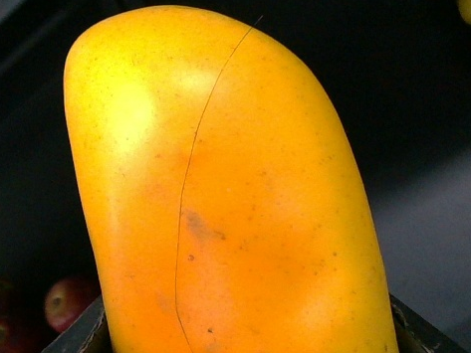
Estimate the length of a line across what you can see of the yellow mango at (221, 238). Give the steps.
Physical size: about 5.4 cm
Edges: (96, 265), (368, 207)
Apparent size = sqrt((368 - 96)^2 + (265 - 207)^2) = 278 px
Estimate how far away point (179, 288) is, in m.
0.070
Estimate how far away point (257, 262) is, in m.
0.069
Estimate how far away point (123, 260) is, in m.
0.073
